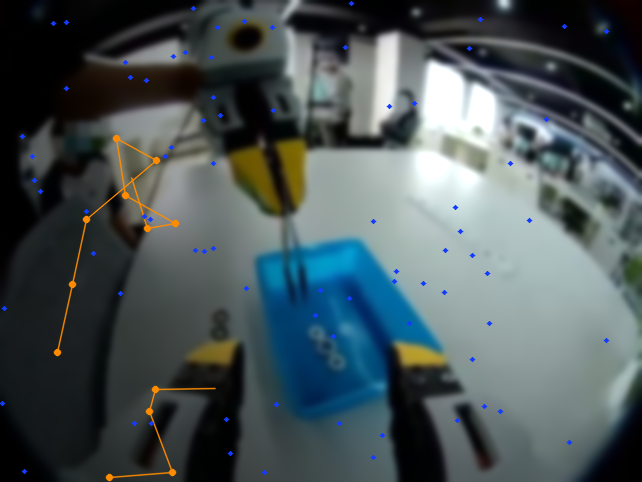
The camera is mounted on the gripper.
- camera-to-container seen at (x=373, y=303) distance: 9.3 inches
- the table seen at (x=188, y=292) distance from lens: 9.7 inches
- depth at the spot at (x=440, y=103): 151.6 inches
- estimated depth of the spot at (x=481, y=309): 9.4 inches
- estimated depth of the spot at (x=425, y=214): 17.3 inches
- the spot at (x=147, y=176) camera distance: 110.9 inches
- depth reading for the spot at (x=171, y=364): 6.5 inches
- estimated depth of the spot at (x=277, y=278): 9.7 inches
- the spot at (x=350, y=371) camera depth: 7.1 inches
